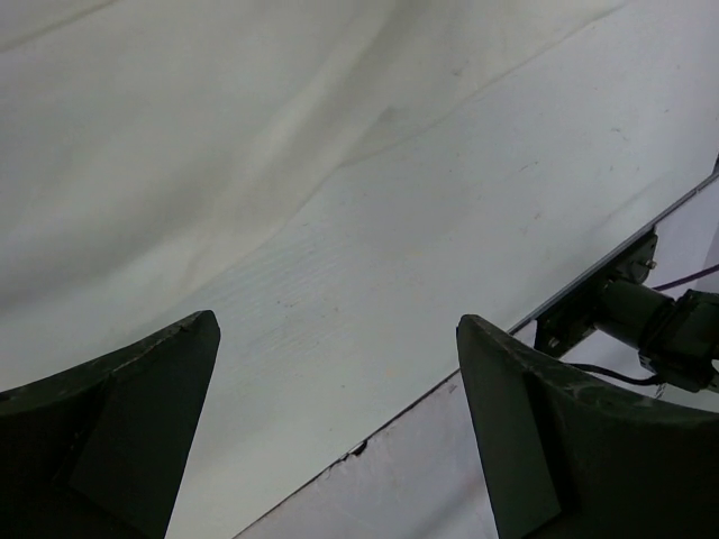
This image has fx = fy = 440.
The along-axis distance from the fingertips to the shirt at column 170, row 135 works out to 7.0 centimetres.
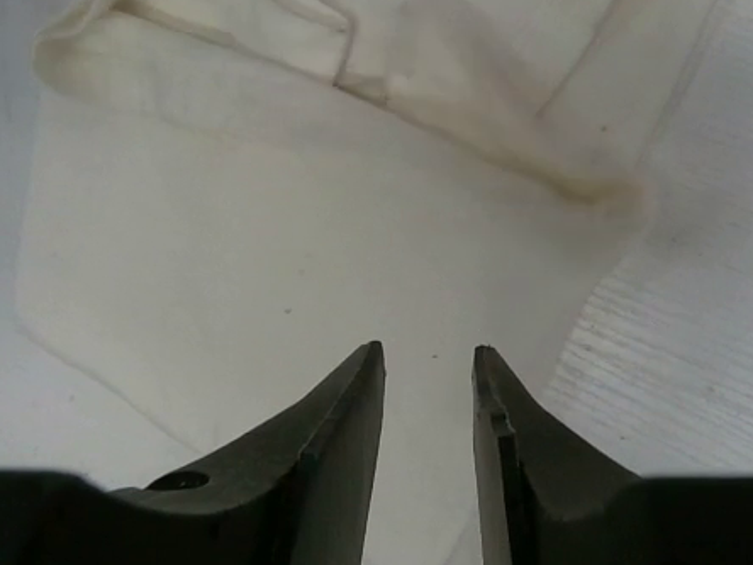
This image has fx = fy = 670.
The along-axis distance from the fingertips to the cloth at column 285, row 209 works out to 11.7 centimetres.
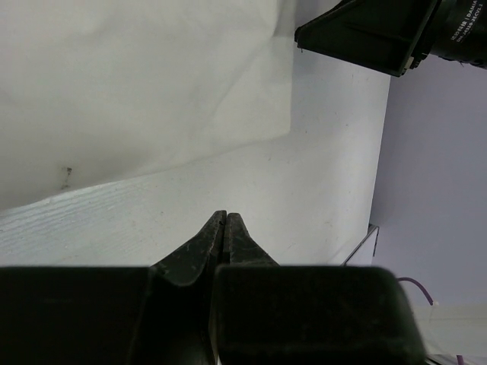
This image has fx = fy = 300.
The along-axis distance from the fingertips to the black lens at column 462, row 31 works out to 15.5 centimetres.
